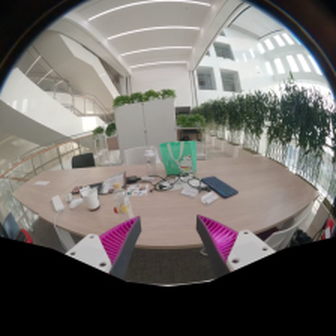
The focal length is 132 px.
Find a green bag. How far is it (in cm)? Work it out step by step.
Position in the image: (180, 156)
Endpoints: (162, 158), (195, 158)
Size in pixels = 195 - 162 = 33 px
True size ≈ 25.5 cm
Depth = focal length × true size / size in pixels = 132 × 25.5 / 33 = 102.0 cm
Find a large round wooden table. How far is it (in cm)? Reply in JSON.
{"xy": [165, 210], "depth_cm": 63.2}
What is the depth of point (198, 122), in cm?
326.2
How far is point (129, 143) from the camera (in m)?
3.387
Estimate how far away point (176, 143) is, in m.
0.953
